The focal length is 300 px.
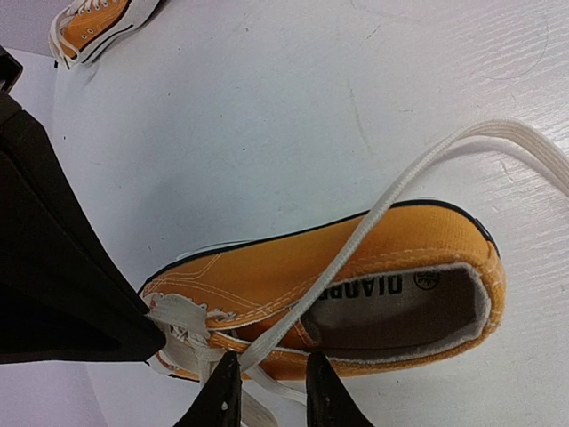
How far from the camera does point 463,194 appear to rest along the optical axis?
0.118 m

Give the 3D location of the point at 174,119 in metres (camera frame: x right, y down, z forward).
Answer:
(-0.083, -0.071, 0.229)

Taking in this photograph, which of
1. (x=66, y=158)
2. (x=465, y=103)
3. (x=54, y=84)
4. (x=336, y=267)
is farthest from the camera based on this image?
(x=54, y=84)

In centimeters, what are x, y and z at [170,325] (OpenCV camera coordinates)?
(-3.7, 4.0, 9.5)

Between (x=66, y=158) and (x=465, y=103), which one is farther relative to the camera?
(x=66, y=158)

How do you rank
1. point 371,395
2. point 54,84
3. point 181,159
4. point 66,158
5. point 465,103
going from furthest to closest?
point 54,84, point 66,158, point 181,159, point 371,395, point 465,103

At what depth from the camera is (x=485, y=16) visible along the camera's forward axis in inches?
4.06

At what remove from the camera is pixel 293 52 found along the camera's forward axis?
0.543 feet

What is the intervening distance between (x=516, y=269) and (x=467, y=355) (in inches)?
1.85

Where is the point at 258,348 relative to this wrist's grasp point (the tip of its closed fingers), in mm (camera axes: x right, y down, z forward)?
(-7, -3, 4)

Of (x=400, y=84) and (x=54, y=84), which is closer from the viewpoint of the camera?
(x=400, y=84)

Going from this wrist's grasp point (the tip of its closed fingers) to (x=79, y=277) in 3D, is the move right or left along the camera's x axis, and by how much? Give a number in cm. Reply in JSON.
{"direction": "left", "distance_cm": 4.3}

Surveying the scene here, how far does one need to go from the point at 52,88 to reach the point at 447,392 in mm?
823

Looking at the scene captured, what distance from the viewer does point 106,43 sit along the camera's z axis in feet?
1.013

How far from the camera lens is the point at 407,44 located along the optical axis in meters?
0.128

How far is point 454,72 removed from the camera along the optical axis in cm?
11.6

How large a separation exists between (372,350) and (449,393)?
0.053 meters

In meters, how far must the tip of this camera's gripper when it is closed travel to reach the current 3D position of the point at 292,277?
0.032

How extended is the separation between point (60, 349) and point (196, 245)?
149mm

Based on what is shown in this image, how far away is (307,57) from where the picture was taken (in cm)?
16.1

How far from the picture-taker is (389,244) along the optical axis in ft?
0.285

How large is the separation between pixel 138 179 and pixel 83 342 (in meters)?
0.213

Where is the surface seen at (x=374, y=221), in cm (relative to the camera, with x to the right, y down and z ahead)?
(3.5, 0.5, 10.4)

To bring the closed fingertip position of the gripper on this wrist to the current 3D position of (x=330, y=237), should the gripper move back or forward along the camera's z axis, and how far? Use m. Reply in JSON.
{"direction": "forward", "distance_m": 0.021}

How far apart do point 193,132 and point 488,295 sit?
0.209m

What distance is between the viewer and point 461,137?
117mm

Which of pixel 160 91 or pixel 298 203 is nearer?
pixel 298 203
